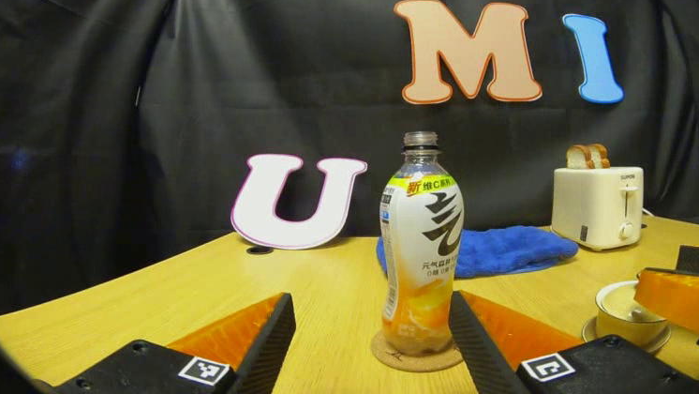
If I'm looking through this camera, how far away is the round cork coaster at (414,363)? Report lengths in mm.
201
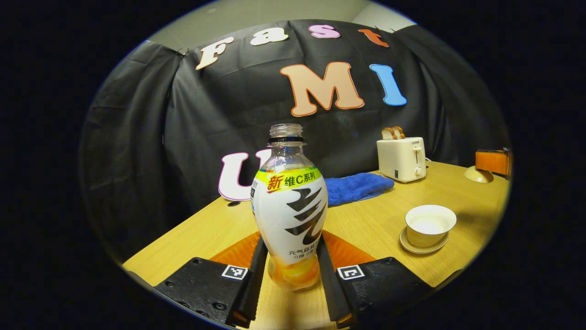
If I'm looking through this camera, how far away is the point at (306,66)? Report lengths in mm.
555
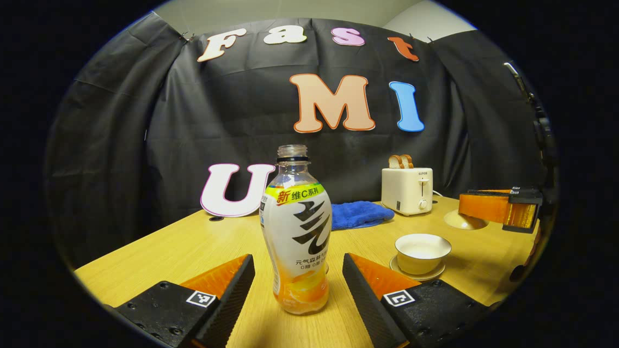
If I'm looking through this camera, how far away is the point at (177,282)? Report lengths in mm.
154
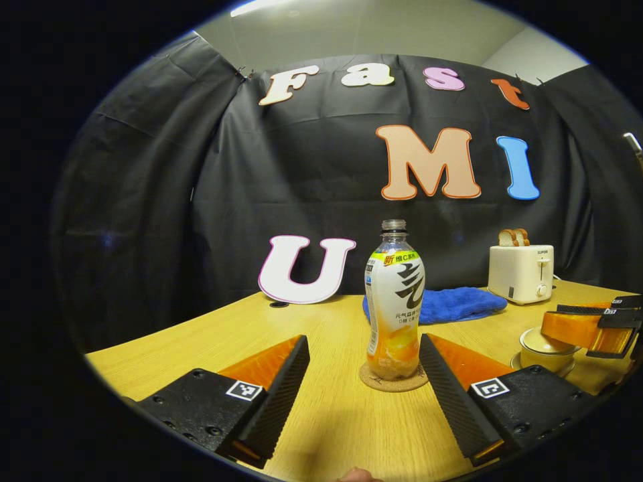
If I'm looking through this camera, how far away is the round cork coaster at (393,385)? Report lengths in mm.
172
